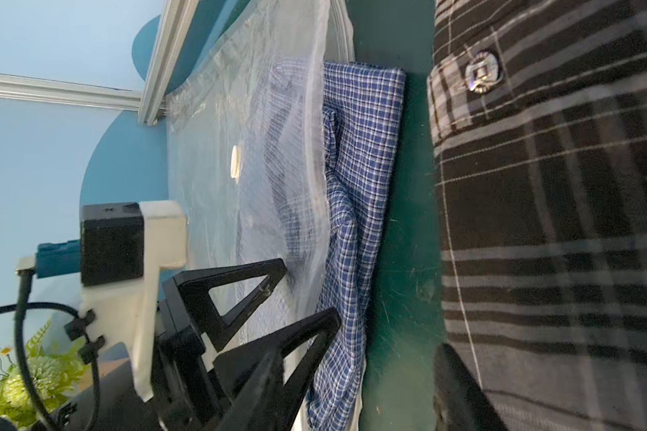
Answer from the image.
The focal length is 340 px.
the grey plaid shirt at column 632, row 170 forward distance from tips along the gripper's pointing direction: 2 centimetres.
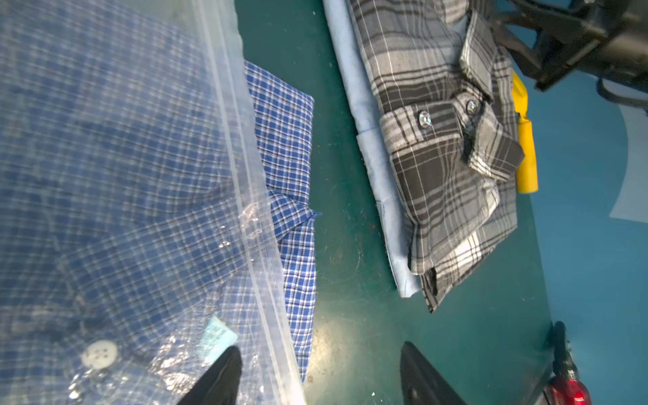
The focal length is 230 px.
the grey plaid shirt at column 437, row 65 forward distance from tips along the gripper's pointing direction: 18 centimetres.
